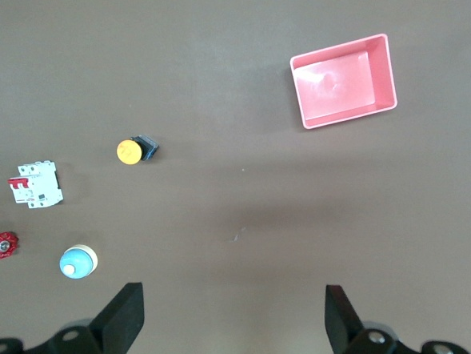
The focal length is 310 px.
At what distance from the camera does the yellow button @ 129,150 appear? ~467 mm.
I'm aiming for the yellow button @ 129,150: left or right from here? Left.
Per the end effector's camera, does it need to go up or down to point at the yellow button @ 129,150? Up.
